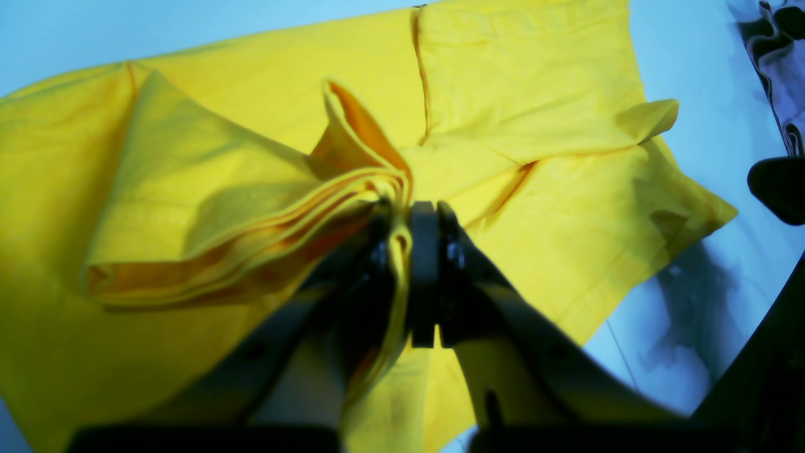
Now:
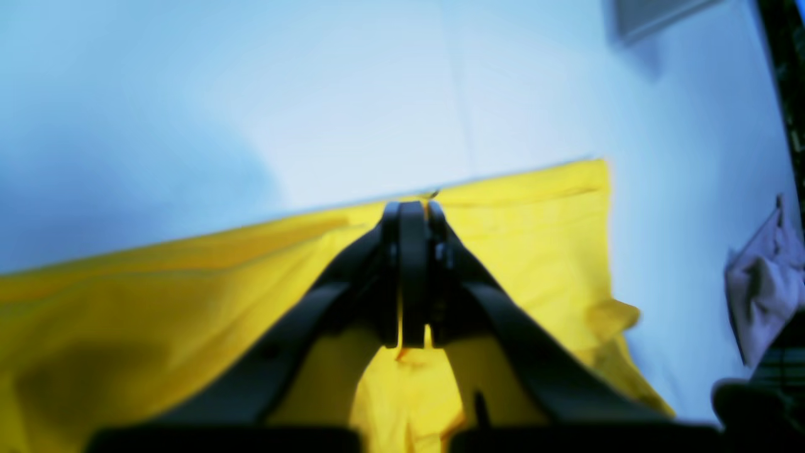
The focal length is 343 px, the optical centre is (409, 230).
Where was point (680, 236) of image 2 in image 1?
[724, 45]
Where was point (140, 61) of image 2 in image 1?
out of view
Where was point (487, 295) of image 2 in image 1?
on the gripper
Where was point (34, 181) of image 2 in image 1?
[108, 15]
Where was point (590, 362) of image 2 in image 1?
[628, 162]
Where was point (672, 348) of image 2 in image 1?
[734, 159]
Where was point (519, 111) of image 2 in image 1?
out of view
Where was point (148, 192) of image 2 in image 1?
[186, 17]
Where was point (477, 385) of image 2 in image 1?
on the gripper
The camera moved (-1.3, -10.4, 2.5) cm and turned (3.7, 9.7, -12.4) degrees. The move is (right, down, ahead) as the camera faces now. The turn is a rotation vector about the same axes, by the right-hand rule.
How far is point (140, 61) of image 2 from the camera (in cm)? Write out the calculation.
In image 1: out of view, so can't triangulate
Estimated depth ≈ 13.2 cm
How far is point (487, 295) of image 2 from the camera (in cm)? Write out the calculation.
In image 1: it moves with the camera, so can't triangulate
Estimated depth ≈ 7.7 cm
